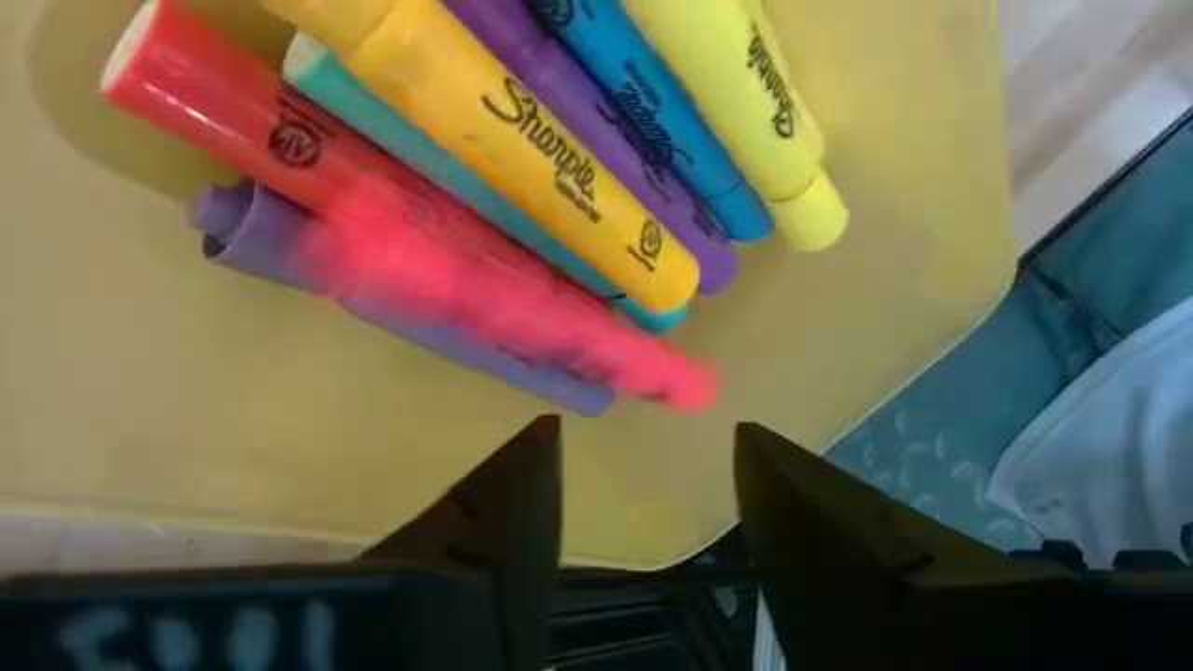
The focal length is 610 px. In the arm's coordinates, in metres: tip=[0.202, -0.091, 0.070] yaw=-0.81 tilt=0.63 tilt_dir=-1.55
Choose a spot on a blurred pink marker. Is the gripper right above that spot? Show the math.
Blurred pink marker: pixel (504, 297)
Going straight down, the gripper lands at: (558, 315)
Offset right in the picture ≈ -0.012 m
Offset up in the picture ≈ 0.009 m
Picture right, in the arm's axes = (cos(yaw), sin(yaw)) = (cos(-0.81), sin(-0.81)) = (0.689, -0.724)
Picture up, in the arm's axes = (-sin(yaw), cos(yaw)) = (0.724, 0.689)
Move = offset right × picture right + offset up × picture up = -0.012 × (0.689, -0.724) + 0.009 × (0.724, 0.689) = (-0.002, 0.015) m
New position = tip + move = (0.202, -0.091) + (-0.002, 0.015) = (0.200, -0.076) m
Length of the move = √((-0.002)² + 0.015²) = 0.015 m
Lined up (within 0.02 m)? 0.015 < 0.02, so yes
